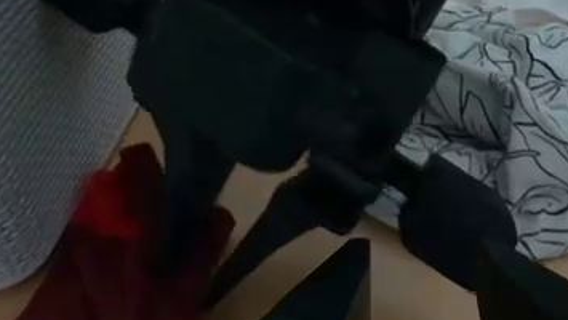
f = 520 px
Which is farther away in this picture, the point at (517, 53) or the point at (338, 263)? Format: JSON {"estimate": "point at (517, 53)"}
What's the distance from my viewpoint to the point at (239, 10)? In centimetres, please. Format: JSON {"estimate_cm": 12.3}
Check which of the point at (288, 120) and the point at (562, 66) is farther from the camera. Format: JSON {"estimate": "point at (562, 66)"}
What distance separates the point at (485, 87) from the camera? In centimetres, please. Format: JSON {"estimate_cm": 25.9}
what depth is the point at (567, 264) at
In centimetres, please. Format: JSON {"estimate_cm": 25.0}
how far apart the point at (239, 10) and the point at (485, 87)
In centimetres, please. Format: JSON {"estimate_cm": 17.8}
